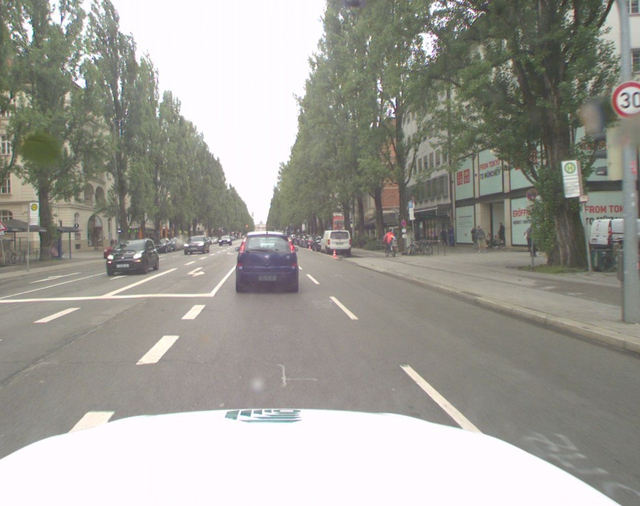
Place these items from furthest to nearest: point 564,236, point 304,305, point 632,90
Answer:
1. point 564,236
2. point 304,305
3. point 632,90

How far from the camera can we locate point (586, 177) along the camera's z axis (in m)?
29.4

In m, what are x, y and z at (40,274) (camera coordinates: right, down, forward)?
(-12.93, 0.99, 19.77)

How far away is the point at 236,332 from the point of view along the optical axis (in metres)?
7.30

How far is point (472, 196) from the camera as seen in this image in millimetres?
40001

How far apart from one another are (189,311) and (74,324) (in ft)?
7.33

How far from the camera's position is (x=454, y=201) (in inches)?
1720

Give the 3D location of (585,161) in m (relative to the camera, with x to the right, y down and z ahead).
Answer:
(15.15, -5.34, 29.32)

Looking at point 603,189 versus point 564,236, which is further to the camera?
point 603,189

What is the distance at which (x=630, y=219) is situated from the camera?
2627 cm

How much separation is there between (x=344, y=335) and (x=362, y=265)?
16.0 metres

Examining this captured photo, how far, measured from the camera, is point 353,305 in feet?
34.3

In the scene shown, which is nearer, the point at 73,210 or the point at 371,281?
the point at 371,281

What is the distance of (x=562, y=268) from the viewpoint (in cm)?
1638

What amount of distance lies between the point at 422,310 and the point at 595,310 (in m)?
2.97

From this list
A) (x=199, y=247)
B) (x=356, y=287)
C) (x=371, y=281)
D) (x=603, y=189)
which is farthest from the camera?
(x=199, y=247)

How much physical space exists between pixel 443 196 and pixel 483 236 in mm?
14183

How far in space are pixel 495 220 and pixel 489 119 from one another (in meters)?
22.4

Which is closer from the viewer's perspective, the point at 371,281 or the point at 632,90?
the point at 632,90

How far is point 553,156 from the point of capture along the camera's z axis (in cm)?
1697

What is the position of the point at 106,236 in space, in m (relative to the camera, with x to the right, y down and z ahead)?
(-30.47, -2.25, 61.87)

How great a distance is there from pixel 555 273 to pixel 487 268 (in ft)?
10.5

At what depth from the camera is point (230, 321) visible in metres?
8.22
